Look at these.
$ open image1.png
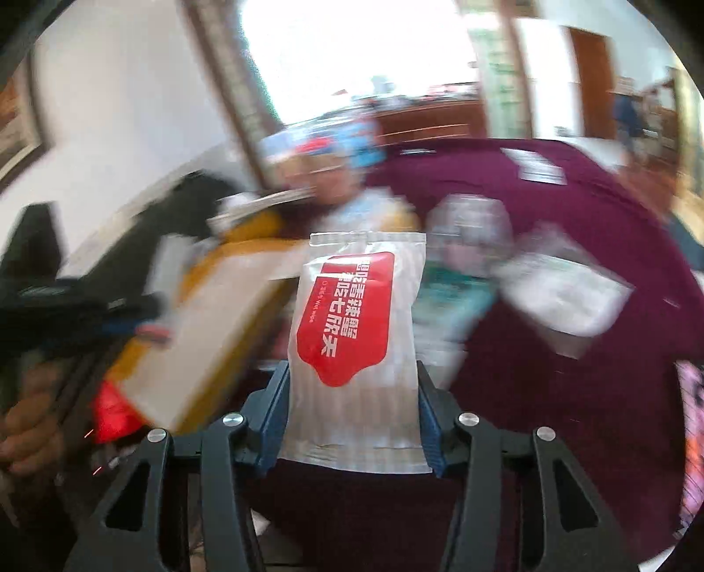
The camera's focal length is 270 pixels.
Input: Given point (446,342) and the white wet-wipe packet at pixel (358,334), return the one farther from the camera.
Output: point (446,342)
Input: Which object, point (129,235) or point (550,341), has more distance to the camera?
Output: point (129,235)
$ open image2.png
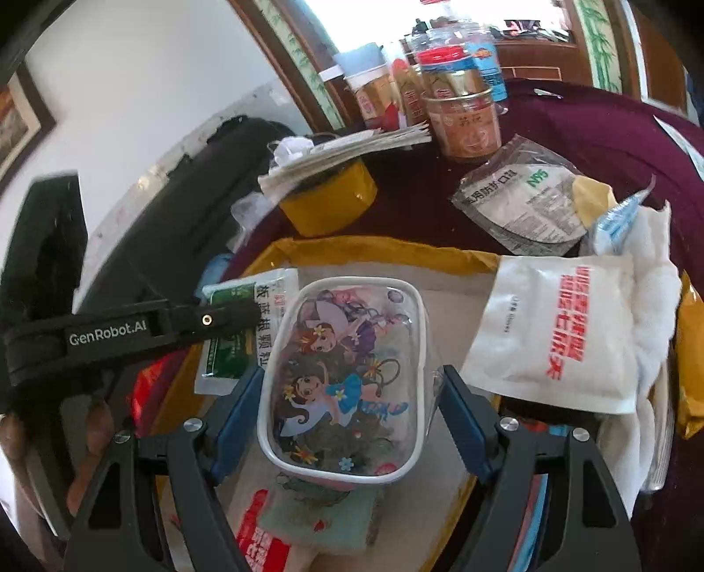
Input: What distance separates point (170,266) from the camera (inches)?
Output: around 35.1 inches
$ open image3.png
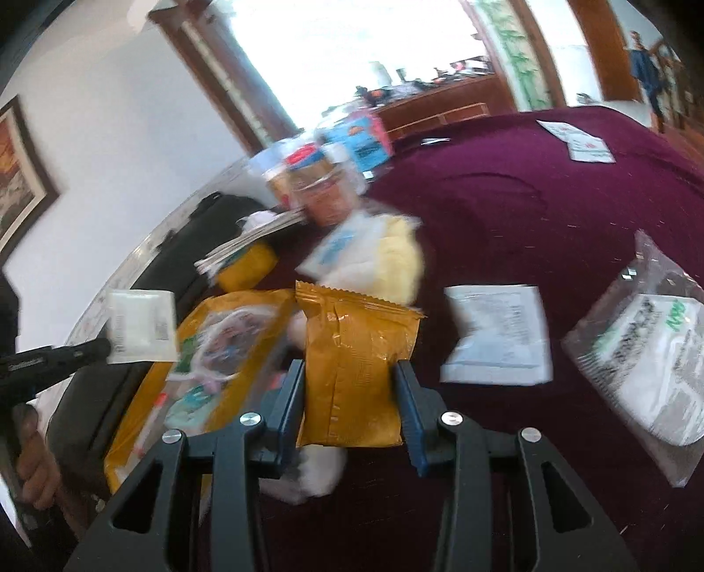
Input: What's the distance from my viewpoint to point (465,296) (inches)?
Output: around 7.5 inches
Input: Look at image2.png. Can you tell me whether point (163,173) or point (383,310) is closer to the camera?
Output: point (383,310)
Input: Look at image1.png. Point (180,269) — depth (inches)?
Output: around 7.9 inches
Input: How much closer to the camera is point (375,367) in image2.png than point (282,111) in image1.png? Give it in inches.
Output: 52.5 inches
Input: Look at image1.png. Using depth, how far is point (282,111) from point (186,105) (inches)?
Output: around 25.8 inches
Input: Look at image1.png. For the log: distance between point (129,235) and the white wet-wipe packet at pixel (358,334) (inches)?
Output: around 58.5 inches
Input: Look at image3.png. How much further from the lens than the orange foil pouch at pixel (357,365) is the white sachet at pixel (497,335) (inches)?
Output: around 1.8 inches
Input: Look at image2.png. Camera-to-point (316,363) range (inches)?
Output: around 4.5 inches
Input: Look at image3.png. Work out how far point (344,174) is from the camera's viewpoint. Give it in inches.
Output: around 15.6 inches
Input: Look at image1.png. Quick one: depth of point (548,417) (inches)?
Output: around 5.7 inches
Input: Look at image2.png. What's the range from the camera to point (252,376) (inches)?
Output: around 4.0 inches
